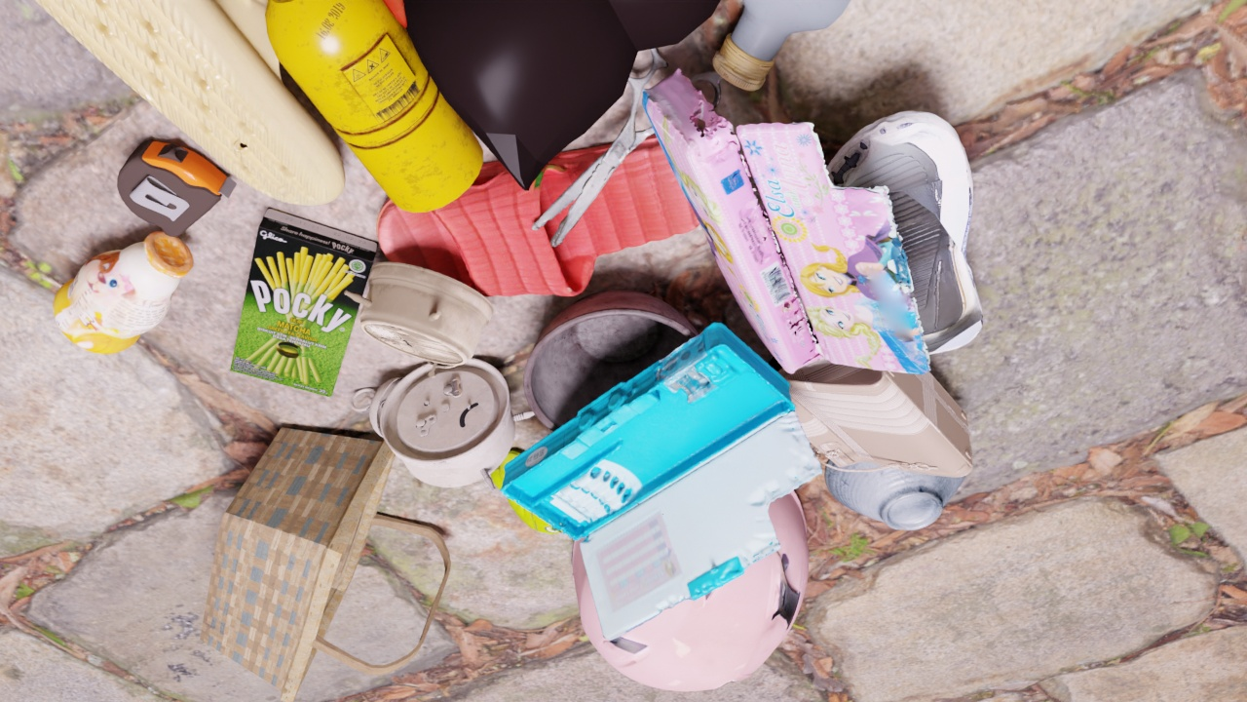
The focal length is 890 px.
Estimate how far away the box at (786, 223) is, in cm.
56.9
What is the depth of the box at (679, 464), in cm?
68.5
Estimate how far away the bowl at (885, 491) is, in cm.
82.4
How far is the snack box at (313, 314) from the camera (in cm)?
68.6
